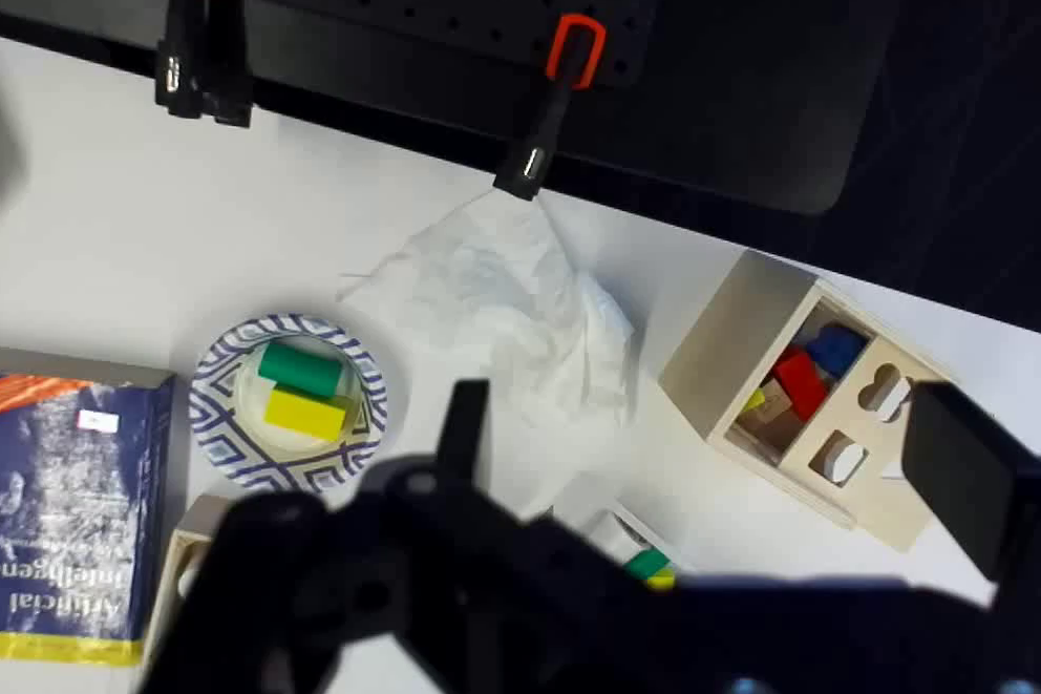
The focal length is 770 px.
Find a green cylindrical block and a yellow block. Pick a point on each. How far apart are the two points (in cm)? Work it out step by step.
Green cylindrical block: at (301, 370), depth ~ 61.3 cm
Yellow block: at (311, 415), depth ~ 61.9 cm
Offset across the image ~ 3.7 cm
Depth offset = 61.9 - 61.3 = 0.6 cm
Total distance = sqrt(offset across the image**2 + depth offset**2) = sqrt(3.7**2 + 0.6**2) = 3.7 cm
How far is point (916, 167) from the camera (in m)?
1.609
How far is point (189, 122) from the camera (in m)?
0.584
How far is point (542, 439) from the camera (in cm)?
68.0
